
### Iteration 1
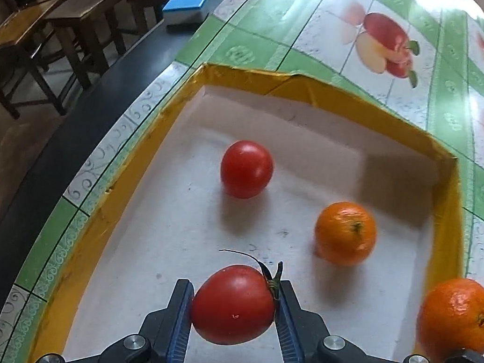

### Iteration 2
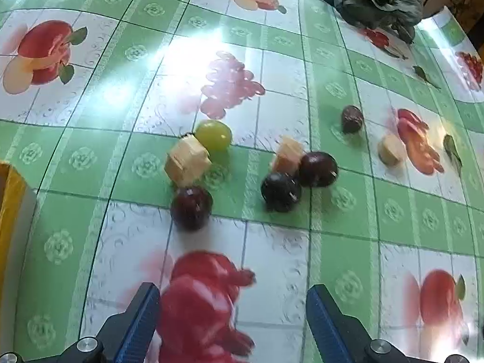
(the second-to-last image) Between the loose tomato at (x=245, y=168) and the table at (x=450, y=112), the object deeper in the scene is the table.
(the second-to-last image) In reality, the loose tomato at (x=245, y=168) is thirty millimetres wide.
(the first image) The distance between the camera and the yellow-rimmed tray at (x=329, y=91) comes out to one hundred fifty-five millimetres.
